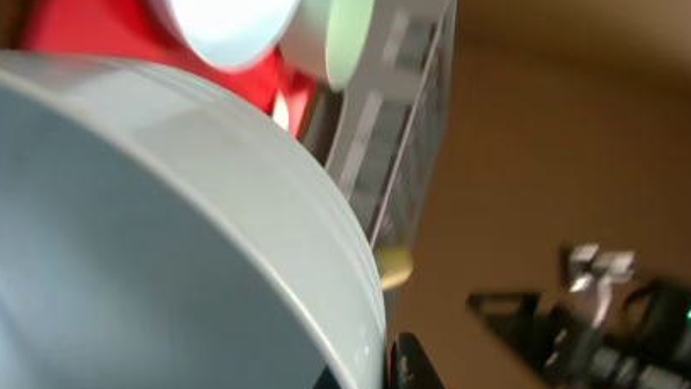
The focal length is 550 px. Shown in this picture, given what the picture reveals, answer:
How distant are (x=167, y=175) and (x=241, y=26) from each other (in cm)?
29.4

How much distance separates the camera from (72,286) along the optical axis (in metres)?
0.14

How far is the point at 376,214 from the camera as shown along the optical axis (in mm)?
526

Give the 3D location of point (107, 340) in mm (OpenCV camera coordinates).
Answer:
(-59, 36, 144)

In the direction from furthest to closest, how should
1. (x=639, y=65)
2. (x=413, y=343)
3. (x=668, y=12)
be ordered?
1. (x=639, y=65)
2. (x=668, y=12)
3. (x=413, y=343)

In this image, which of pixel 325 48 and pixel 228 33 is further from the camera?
pixel 325 48

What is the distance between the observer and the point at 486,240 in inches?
37.33

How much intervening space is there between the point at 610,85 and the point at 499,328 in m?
0.64

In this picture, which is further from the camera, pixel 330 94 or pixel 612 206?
pixel 612 206

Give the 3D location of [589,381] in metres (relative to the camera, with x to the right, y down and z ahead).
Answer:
(0.221, 0.169, 0.490)

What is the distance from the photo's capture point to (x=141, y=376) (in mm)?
146

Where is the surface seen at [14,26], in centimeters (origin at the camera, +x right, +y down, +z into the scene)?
(-11.8, -6.0, 20.1)

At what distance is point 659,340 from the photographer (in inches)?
19.34

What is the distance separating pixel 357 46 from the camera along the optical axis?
1.570 ft

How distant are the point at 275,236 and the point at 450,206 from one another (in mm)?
912

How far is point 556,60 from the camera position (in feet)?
3.05

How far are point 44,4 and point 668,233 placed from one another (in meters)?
0.95

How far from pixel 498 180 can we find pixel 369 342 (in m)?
0.92

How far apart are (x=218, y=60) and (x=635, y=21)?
0.68m

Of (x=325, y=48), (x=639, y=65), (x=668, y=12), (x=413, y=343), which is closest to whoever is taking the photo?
(x=413, y=343)

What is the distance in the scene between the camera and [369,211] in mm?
528

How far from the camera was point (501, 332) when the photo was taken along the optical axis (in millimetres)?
485

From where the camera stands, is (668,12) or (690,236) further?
(690,236)
